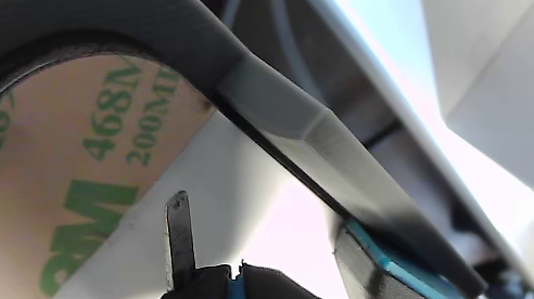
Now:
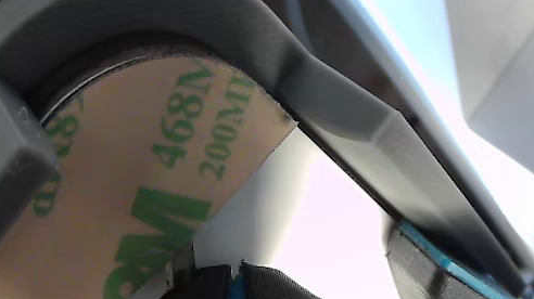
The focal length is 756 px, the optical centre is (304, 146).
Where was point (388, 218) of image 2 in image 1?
[335, 215]
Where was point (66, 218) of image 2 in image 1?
[2, 209]
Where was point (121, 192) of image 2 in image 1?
[54, 185]
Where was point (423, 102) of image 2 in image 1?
[399, 100]
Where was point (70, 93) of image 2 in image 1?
[1, 90]
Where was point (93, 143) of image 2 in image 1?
[25, 138]
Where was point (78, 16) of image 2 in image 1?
[12, 16]
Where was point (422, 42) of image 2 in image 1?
[398, 40]
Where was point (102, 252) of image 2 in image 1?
[39, 244]
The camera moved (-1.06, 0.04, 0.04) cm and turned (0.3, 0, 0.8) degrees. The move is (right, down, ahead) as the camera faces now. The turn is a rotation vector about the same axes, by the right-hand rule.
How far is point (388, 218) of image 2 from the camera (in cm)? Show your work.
In image 1: (335, 215)
Lens distortion: small
Corrected for the turn = (335, 215) rotated by (-0.3, 0, -0.8) degrees = (336, 219)
Parallax in x = 336 − 388 = -52 px
Pixels from centre = 336 − 304 = 32 px
Depth = (focal length × move right − pixels from centre × move ahead) ÷ parallax = (756 × (-1.06) − 32 × 0.04) ÷ (-52) = (-801.36 − 1.28) ÷ (-52) = -802.64 ÷ (-52) = 15.4 cm
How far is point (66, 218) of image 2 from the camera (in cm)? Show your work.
In image 1: (2, 209)
Lens distortion: too large to triangulate
Estimated depth ≈ 10.1 cm
